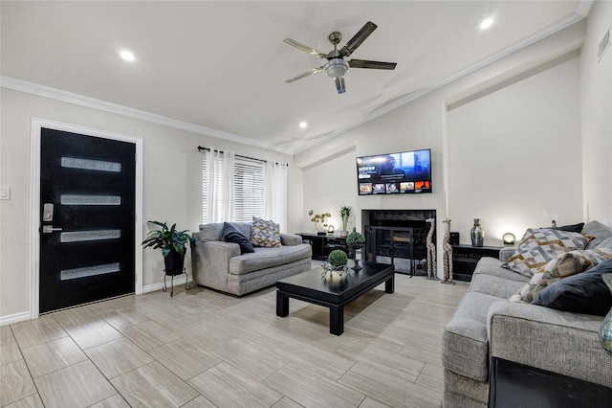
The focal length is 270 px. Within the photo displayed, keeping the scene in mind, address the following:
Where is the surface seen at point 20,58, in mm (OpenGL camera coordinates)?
(-2640, 1340, -2500)

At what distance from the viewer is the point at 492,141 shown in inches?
169

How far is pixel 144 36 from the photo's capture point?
7.88 feet

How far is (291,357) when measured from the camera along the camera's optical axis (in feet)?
6.89

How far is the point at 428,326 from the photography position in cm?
262

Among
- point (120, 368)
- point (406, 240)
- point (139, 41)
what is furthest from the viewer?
point (406, 240)

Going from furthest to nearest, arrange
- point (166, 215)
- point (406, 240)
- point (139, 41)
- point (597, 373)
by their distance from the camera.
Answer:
1. point (406, 240)
2. point (166, 215)
3. point (139, 41)
4. point (597, 373)

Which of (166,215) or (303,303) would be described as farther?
(166,215)

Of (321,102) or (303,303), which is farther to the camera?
(321,102)

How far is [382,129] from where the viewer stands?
16.5 feet

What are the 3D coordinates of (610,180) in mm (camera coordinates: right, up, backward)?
(2907, 224, -2580)

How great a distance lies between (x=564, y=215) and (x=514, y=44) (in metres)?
2.48

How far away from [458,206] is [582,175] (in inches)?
60.9

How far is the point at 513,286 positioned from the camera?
2264 mm

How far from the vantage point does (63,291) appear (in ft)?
10.2

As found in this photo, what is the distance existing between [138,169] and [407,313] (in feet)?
12.7

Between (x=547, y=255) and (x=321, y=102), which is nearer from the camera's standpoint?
(x=547, y=255)

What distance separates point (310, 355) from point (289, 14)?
9.51ft

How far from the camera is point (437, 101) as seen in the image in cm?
444

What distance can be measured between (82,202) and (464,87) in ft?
18.2

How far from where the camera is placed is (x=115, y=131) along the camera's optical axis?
11.5 feet

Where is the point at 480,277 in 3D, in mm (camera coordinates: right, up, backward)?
(1686, -707, -2611)

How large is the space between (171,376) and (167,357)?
28 cm
